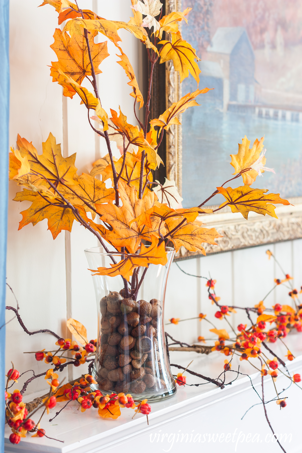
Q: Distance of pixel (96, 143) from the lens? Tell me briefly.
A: Roughly 109.6 centimeters from the viewpoint.
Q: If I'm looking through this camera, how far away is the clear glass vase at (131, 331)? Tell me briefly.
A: Around 90.6 centimeters.
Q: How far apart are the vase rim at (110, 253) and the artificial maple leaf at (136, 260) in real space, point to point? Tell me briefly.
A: Straight line: 6.9 centimeters.
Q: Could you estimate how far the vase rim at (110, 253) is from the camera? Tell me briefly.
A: Close to 87.5 centimeters.
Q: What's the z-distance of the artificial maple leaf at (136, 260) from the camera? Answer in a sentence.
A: The depth is 81.9 centimeters.
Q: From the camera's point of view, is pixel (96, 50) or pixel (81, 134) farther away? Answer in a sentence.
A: Pixel (81, 134) lies farther out.
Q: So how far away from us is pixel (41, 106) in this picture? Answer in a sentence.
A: I'd say 101.2 centimeters.
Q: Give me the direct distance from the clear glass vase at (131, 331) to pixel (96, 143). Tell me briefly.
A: Roughly 36.9 centimeters in a straight line.
